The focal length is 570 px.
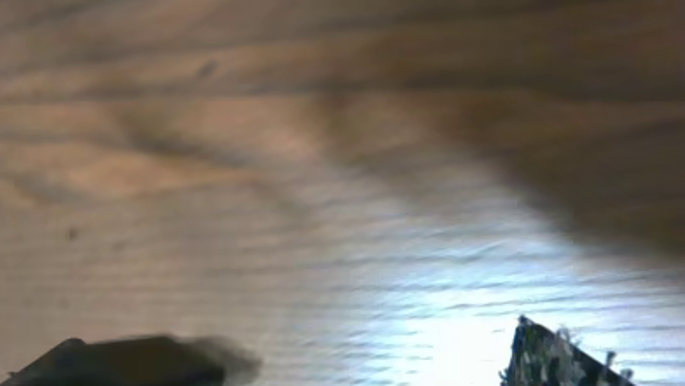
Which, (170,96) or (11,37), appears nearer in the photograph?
(170,96)

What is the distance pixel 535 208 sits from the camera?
128 millimetres

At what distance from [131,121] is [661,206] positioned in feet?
0.461

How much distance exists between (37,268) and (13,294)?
0.020 metres

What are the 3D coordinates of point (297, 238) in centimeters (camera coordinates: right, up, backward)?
(-1.2, -1.2, -15.2)

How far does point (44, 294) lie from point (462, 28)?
0.168 m

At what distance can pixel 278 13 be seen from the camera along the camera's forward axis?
0.145 m

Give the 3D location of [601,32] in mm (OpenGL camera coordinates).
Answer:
(52, 32, -119)

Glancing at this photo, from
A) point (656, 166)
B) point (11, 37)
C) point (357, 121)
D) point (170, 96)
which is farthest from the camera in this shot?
point (11, 37)

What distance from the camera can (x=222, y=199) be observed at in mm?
160

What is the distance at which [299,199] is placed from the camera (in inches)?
5.93

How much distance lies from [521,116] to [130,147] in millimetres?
114

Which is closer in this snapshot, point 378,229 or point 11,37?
point 378,229

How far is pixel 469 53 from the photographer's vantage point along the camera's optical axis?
129 millimetres

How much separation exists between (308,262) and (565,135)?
7.0 cm

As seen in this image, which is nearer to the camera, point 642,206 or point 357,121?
point 642,206

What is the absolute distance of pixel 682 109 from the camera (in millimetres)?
115

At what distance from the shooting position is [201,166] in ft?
0.530

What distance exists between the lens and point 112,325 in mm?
185

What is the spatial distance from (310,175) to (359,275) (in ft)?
0.094

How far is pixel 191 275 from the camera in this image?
0.553 ft

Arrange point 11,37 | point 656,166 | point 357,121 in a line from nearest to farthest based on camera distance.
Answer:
1. point 656,166
2. point 357,121
3. point 11,37

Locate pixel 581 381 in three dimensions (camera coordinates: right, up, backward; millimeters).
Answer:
(36, -28, -89)
